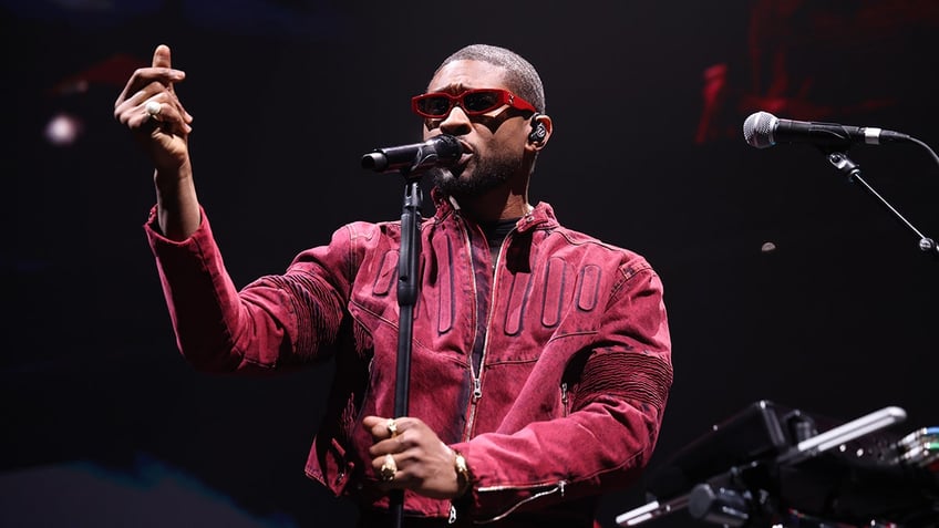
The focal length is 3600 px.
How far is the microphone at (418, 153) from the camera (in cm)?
490.9
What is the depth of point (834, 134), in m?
5.252
